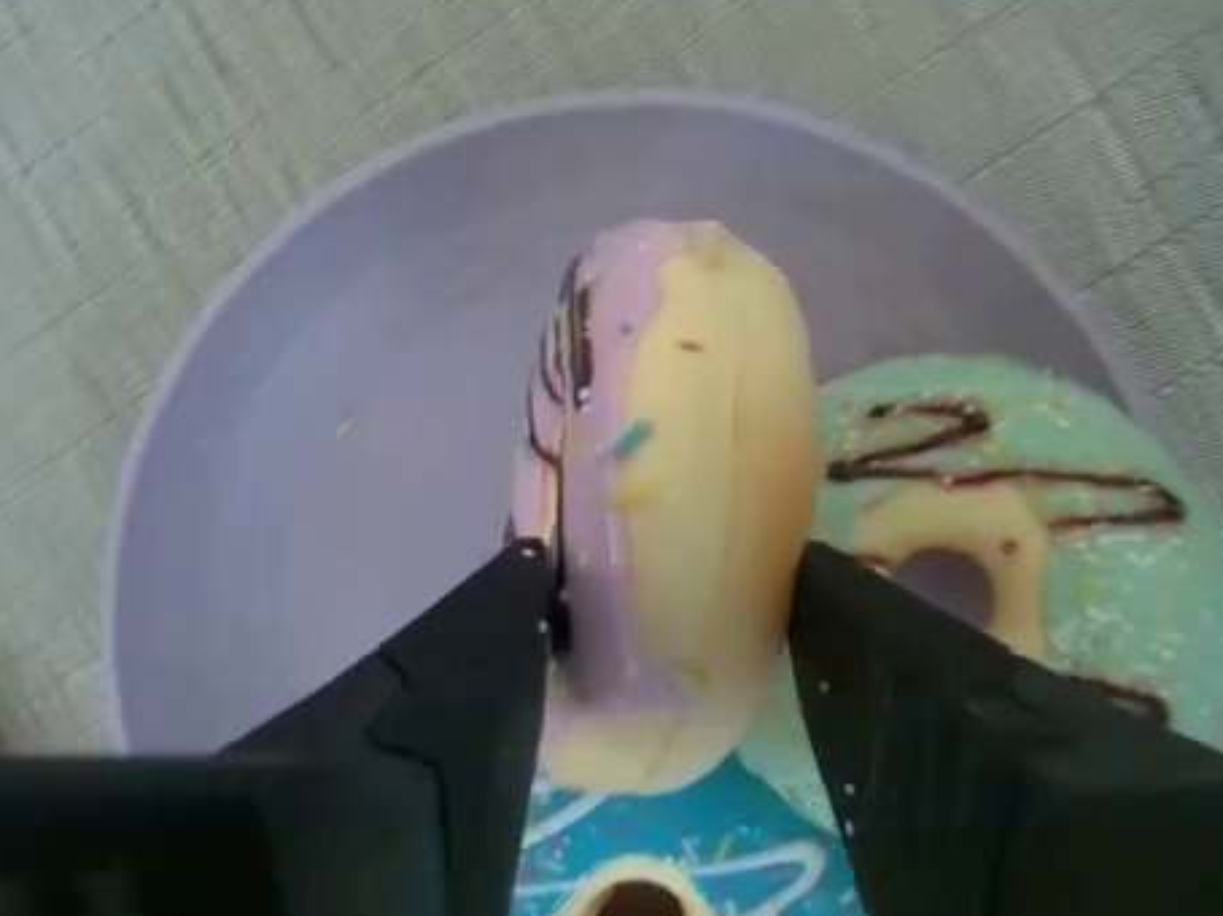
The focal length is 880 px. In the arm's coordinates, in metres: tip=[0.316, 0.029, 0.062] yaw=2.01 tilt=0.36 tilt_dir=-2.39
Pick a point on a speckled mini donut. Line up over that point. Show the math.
Speckled mini donut: at (992, 467)
Going straight down, the gripper lands at: (678, 603)
Error right in the image ≈ 0.047 m
Error up in the image ≈ 0.016 m
Image right, in the arm's axes = (cos(yaw), sin(yaw)) = (cos(2.01), sin(2.01)) = (-0.425, 0.905)
Image up, in the arm's axes = (-sin(yaw), cos(yaw)) = (-0.905, -0.425)
Move = error right × image right + error up × image up = 0.047 × (-0.425, 0.905) + 0.016 × (-0.905, -0.425) = (-0.034, 0.036) m
New position = tip + move = (0.316, 0.029) + (-0.034, 0.036) = (0.282, 0.065) m
Length of the move = √((-0.034)² + 0.036²) = 0.050 m
Lined up to begin with (within 0.02 m)? 0.050 ≥ 0.02, so no
